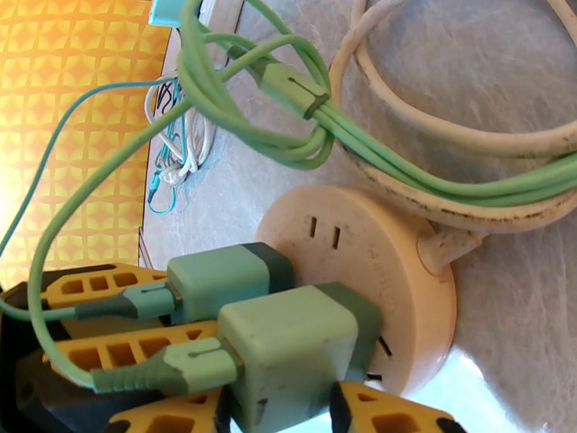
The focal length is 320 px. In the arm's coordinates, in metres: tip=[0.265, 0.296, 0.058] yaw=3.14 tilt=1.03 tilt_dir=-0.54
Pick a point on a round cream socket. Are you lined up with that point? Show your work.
Round cream socket: at (338, 235)
Spot straight below the gripper: (290, 383)
Gap right in the image ≈ -0.009 m (measured in the arm's xy plane; from this camera angle, the point appears right of the landing spot)
Gap up in the image ≈ 0.044 m
Image right, in the arm's axes = (cos(yaw), sin(yaw)) = (cos(3.14), sin(3.14)) = (-1.000, 0.002)
Image up, in the arm's axes = (-sin(yaw), cos(yaw)) = (-0.002, -1.000)
Move = gap right * image right + gap up * image up = -0.009 * (-1.000, 0.002) + 0.044 * (-0.002, -1.000) = (0.009, -0.044) m
New position = tip + move = (0.265, 0.296) + (0.009, -0.044) = (0.274, 0.252) m
Length of the move = sqrt(0.009^2 + (-0.044)^2) = 0.045 m
Lined up (within 0.02 m)? 0.045 >= 0.02, so no
